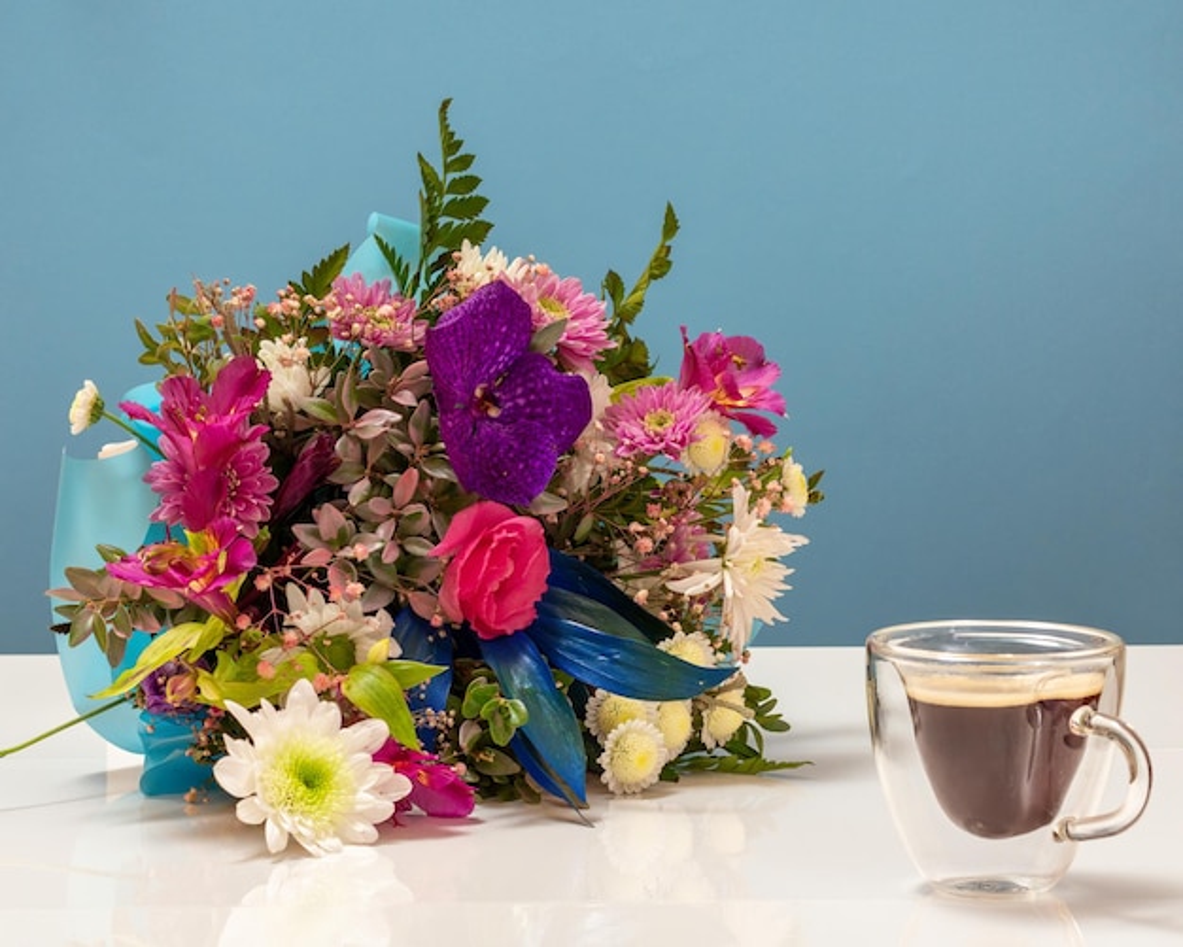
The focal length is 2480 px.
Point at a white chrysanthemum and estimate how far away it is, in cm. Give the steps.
Pixel: (308, 774)
Edges: (227, 738), (394, 811)
Span in the image = sqrt((394 - 227)^2 + (811 - 738)^2) = 182 px
Actual span: about 6.6 cm
Distance from the camera = focal length * actual span / span in the image = 2480 * 6.6 / 182 = 89.9 cm
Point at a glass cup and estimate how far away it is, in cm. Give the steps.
Pixel: (1000, 749)
Edges: (936, 624), (1064, 870)
Span in the image = sqrt((1064 - 936)^2 + (870 - 624)^2) = 277 px
Actual span: about 9.2 cm
Distance from the camera = focal length * actual span / span in the image = 2480 * 9.2 / 277 = 82.4 cm
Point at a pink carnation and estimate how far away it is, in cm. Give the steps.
Pixel: (494, 569)
Edges: (492, 501), (494, 636)
Span in the image = sqrt((494 - 492)^2 + (636 - 501)^2) = 135 px
Actual span: about 5.2 cm
Distance from the camera = focal length * actual span / span in the image = 2480 * 5.2 / 135 = 95.5 cm
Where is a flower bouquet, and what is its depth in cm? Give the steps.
Pixel: (437, 533)
Edges: (51, 590), (817, 494)
Span in the image = sqrt((817 - 51)^2 + (590 - 494)^2) = 772 px
Actual span: about 30.5 cm
Distance from the camera = focal length * actual span / span in the image = 2480 * 30.5 / 772 = 98.0 cm
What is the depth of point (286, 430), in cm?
98.6
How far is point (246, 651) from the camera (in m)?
0.953
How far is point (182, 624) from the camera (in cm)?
94.6
